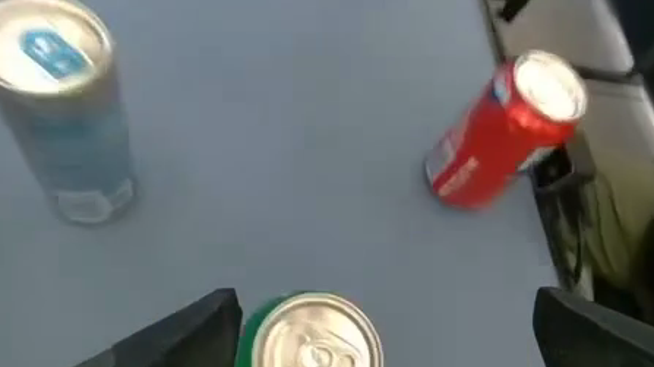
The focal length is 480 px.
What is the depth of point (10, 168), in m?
0.303
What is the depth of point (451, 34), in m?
0.493
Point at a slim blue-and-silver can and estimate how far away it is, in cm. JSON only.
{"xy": [38, 44], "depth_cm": 19.1}
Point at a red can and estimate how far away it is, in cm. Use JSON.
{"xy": [520, 122], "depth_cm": 29.8}
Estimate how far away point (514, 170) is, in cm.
33.4
